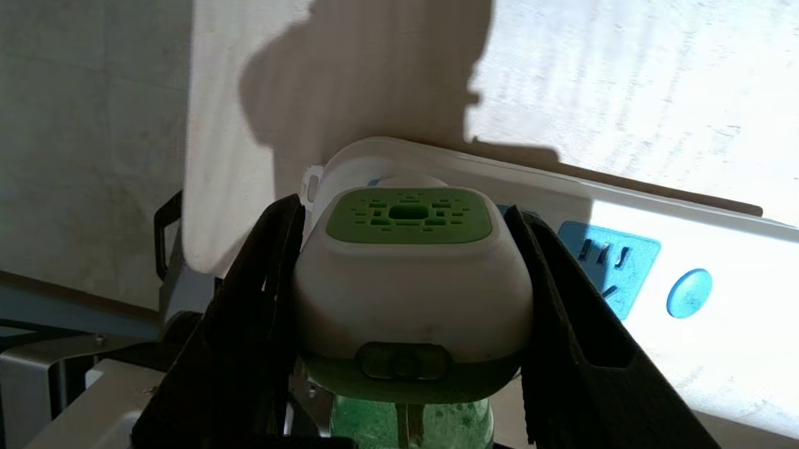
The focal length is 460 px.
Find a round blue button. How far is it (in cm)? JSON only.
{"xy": [691, 291], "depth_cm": 19.2}
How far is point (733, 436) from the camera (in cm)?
23.2
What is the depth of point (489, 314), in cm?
8.3
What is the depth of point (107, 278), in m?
1.39
